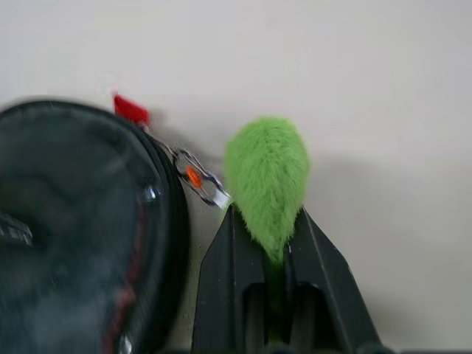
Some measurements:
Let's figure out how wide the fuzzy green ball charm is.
2.2 centimetres
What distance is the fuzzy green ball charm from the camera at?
7.1 centimetres
